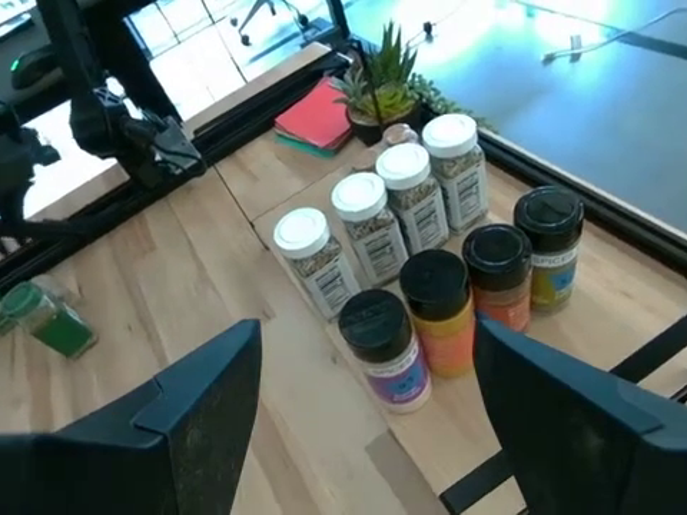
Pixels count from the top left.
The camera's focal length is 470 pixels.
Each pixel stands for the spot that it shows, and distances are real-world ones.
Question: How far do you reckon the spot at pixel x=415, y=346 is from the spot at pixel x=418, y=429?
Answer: 0.085 meters

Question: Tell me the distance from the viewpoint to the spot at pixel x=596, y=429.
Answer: 0.066 meters

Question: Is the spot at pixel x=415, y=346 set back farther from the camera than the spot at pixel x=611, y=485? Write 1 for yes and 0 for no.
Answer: 1

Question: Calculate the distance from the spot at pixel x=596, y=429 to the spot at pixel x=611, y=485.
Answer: 0.007 meters

